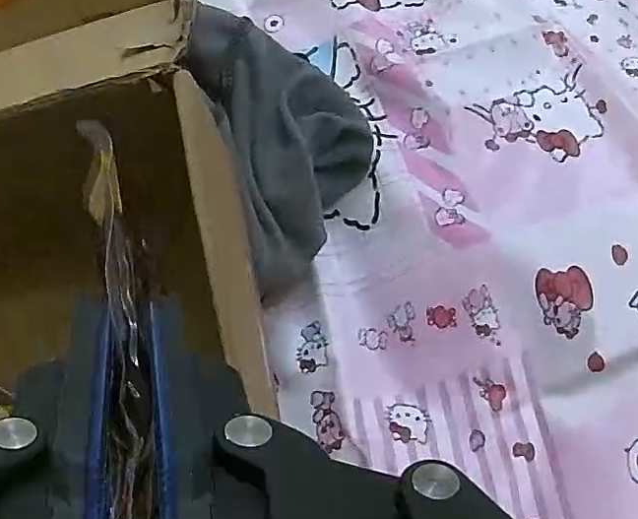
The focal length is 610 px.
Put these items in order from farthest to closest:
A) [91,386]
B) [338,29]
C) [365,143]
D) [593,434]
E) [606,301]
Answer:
[338,29]
[365,143]
[606,301]
[593,434]
[91,386]

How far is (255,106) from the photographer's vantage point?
296 millimetres

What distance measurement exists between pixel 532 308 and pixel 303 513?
217 millimetres

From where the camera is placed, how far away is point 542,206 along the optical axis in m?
0.287

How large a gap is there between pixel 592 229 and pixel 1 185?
266mm

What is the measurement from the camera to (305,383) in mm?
270

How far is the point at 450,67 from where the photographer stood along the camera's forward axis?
33.9cm

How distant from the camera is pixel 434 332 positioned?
0.888 feet

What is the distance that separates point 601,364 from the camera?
0.246 metres

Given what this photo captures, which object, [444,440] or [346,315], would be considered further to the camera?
[346,315]

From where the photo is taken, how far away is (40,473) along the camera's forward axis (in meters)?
0.072

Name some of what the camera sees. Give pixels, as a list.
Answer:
- clear-wrapped snack (118, 293)

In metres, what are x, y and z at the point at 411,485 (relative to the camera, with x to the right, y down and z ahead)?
(0.014, 0.030, 0.078)

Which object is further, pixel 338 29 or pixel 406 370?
pixel 338 29

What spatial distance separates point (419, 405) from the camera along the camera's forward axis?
25.7 centimetres

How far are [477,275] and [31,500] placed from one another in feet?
0.776

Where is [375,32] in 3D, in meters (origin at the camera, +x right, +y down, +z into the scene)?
(0.040, -0.137, 0.361)
